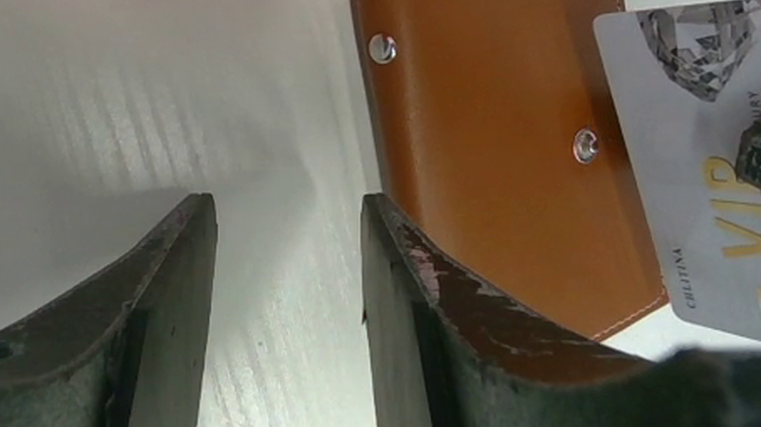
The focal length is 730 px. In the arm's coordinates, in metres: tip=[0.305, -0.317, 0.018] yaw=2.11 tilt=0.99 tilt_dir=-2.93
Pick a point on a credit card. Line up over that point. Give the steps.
Credit card: at (713, 76)
Spot straight below the gripper: (263, 205)
Gap right in the image ≈ 0.080 m
Gap up in the image ≈ 0.027 m
Image right, in the arm's axes = (cos(yaw), sin(yaw)) = (cos(2.11), sin(2.11)) = (-0.513, 0.858)
Image up, in the arm's axes = (-sin(yaw), cos(yaw)) = (-0.858, -0.513)
Move = gap right × image right + gap up × image up = 0.080 × (-0.513, 0.858) + 0.027 × (-0.858, -0.513) = (-0.064, 0.055) m
New position = tip + move = (0.305, -0.317) + (-0.064, 0.055) = (0.241, -0.262) m
Distance to move = √((-0.064)² + 0.055²) = 0.084 m
Lined up before moving (within 0.02 m)? 0.084 ≥ 0.02, so no
